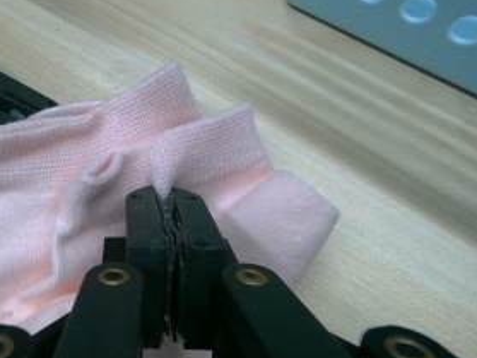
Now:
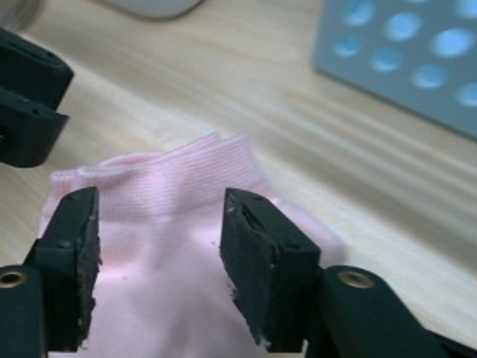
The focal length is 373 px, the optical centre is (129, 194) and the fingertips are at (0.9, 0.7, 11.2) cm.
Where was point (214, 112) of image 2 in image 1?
[176, 52]
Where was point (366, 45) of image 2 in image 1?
out of view
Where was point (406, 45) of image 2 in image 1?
out of view
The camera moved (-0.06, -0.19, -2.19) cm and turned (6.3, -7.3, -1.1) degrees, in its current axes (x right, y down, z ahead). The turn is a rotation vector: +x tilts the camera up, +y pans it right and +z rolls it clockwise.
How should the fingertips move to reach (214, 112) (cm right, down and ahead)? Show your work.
In image 1: (176, 52)
Lens distortion: small
Corrected for the turn = (176, 52) rotated by (-6.3, 7.3, 1.1) degrees = (225, 96)
Shift in y = 96 - 112 = -16 px
Pixels from centre = 96 - 194 = -98 px
Depth = (focal length × move down - pixels from centre × move ahead) / shift = (373 × (-0.19) - (-98) × (-2.19)) / (-16) = (-70.87 - 214.62) / (-16) = -285.49 / (-16) = 17.8 cm
Right of the camera = (x - centre x) × depth / focal length = (214 - 129) × 17.8 / 373 = 4.1 cm
Down from the camera = (y - centre y) × depth / focal length = (112 - 194) × 17.8 / 373 = -3.9 cm
Offset = (right, down, depth) - fingertips = (4.1, -3.9, 17.8) - (0.9, 0.7, 11.2) = (3.2, -4.6, 6.6) cm
If I closed now, would that point be between the fingertips? no
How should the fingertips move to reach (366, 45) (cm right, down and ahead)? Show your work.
In image 1: out of view, so can't triangulate
Depth by eye ≈ 13.8 cm
Right of the camera ≈ 8.9 cm
Down from the camera ≈ -5.6 cm
Offset = (right, down, depth) - fingertips = (8.9, -5.6, 13.8) - (0.9, 0.7, 11.2) = (8.0, -6.3, 2.6) cm
If I closed now, would that point be between the fingertips? no
